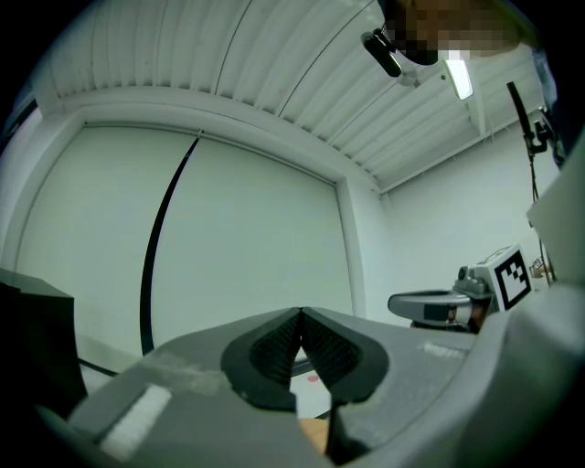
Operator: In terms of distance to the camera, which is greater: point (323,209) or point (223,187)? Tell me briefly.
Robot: That's point (323,209).
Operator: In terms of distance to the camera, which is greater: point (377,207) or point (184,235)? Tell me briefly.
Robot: That's point (377,207).
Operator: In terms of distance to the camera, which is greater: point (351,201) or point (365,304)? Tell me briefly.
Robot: That's point (351,201).
